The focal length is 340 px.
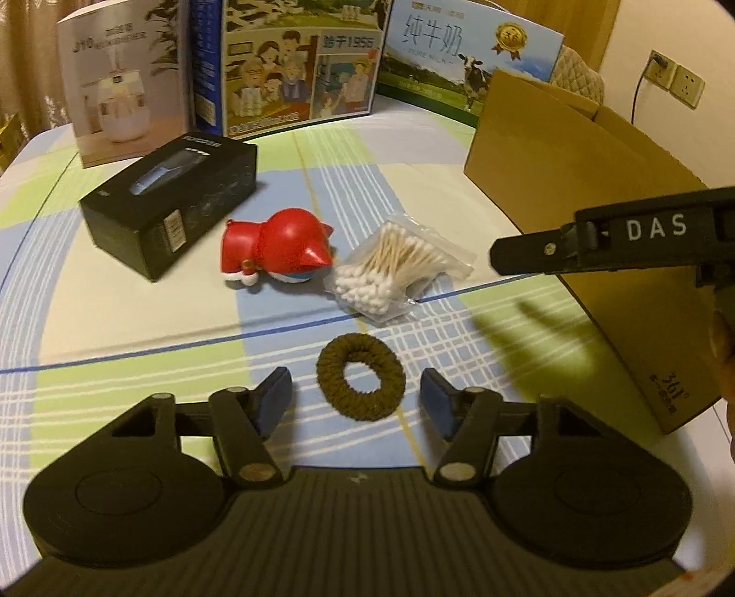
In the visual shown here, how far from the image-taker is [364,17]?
0.312 meters

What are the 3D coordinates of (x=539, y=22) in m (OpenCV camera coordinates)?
(0.392, -0.582, 0.490)

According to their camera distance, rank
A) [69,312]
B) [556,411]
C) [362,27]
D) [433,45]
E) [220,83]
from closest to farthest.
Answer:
[556,411] < [69,312] < [220,83] < [362,27] < [433,45]

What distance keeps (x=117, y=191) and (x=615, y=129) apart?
0.550m

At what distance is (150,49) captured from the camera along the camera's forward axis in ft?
0.721

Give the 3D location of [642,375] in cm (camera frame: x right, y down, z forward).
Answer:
(21.9, 6.5, 19.1)

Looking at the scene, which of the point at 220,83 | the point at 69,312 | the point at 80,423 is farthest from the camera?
the point at 220,83

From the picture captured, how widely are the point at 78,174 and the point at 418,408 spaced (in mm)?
411

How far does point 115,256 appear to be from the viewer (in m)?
0.204

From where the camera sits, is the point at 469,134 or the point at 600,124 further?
the point at 469,134

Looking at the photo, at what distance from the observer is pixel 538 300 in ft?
0.807

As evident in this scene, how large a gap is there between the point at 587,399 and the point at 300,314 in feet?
0.666

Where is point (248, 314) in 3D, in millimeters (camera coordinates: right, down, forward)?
(-67, 14, 200)

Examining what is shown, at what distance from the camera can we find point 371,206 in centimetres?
28.9

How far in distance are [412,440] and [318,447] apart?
0.156 ft

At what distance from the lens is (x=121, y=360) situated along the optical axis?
163 mm

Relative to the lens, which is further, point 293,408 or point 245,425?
point 293,408

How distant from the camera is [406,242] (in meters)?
0.238

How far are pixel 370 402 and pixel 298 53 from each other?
1.147ft

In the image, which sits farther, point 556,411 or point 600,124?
point 600,124

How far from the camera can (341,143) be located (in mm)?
364

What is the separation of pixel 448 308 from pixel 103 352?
0.225 m

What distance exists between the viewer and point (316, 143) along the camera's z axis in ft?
1.172
